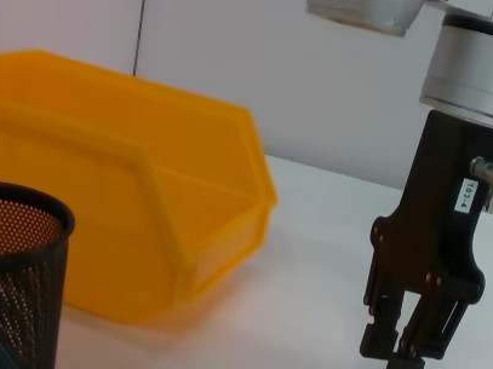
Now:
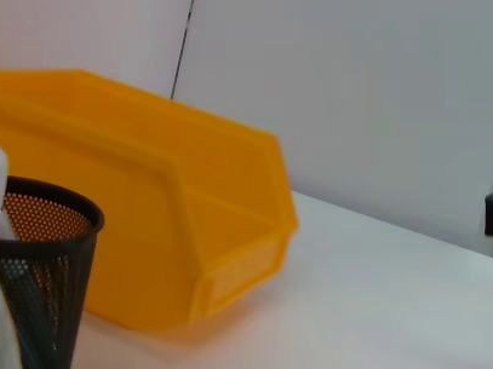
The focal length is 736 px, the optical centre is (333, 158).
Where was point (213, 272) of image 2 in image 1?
[195, 259]
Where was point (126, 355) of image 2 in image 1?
[111, 348]
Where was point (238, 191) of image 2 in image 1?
[212, 168]
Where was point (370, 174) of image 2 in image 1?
[345, 133]
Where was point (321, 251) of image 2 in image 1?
[302, 217]
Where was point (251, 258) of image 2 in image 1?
[232, 238]
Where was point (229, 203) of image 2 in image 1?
[205, 181]
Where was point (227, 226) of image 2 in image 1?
[204, 204]
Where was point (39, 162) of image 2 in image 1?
[1, 156]
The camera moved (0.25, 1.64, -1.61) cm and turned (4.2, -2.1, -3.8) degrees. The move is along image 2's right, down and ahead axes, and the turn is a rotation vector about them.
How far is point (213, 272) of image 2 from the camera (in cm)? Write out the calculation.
In image 1: (195, 259)
Lens distortion: small
With the camera's turn undone = (195, 259) rotated by (-4.2, 2.1, 3.8) degrees = (213, 305)
Shift in y = 305 − 272 = 33 px
Pixels from centre = 305 − 158 = 147 px
Depth = (focal length × move down − pixels from centre × move ahead) ÷ shift = (736 × 1.64 − 147 × (-1.61)) ÷ 33 = (1207.04 − (-236.67)) ÷ 33 = 1443.71 ÷ 33 = 43.7 cm
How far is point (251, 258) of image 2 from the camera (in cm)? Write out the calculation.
In image 1: (232, 238)
Lens distortion: small
With the camera's turn undone = (232, 238) rotated by (-4.2, 2.1, 3.8) degrees = (252, 287)
Shift in y = 287 − 258 = 29 px
Pixels from centre = 287 − 158 = 129 px
Depth = (focal length × move down − pixels from centre × move ahead) ÷ shift = (736 × 1.64 − 129 × (-1.61)) ÷ 29 = (1207.04 − (-207.69)) ÷ 29 = 1414.73 ÷ 29 = 48.8 cm
